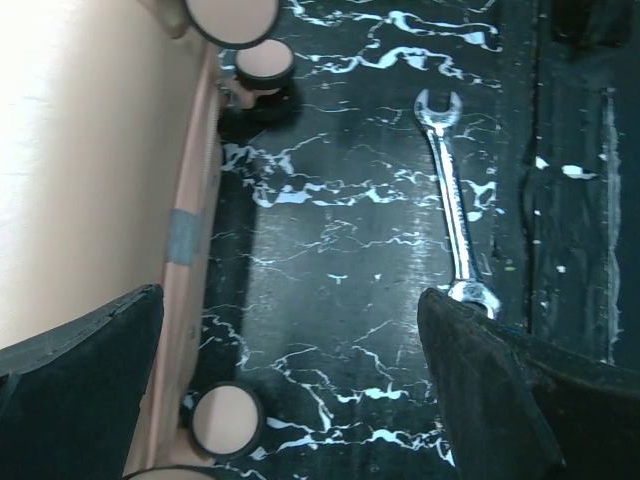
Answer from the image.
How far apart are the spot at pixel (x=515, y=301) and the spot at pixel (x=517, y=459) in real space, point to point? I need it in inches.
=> About 12.7 in
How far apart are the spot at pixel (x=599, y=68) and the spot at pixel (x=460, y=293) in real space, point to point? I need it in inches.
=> About 10.2 in
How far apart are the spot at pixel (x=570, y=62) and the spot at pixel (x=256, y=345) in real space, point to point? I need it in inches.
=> About 15.6 in
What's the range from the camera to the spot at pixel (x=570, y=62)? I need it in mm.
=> About 424 mm
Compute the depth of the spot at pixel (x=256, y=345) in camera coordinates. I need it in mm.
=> About 368 mm
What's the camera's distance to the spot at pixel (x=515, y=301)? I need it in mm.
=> About 381 mm
